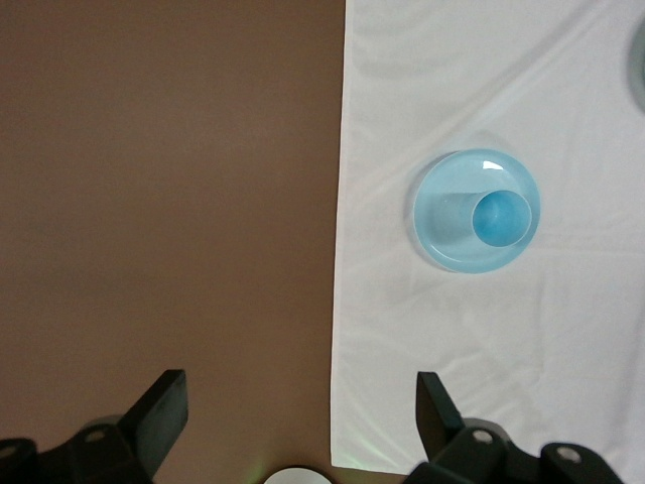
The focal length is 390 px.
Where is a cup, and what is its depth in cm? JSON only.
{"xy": [501, 218], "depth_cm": 54.4}
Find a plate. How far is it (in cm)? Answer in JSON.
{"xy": [456, 177], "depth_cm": 57.5}
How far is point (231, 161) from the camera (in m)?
0.592
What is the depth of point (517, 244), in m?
0.585
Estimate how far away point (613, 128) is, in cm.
55.5
